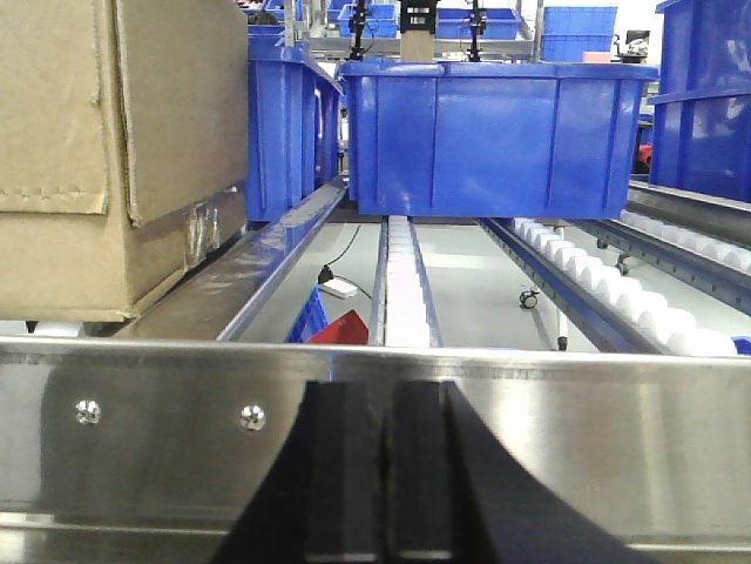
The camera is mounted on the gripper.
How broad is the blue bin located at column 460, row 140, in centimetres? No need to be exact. 17 centimetres
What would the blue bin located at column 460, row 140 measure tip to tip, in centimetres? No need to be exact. 33 centimetres
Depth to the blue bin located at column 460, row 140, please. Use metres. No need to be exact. 0.69 metres
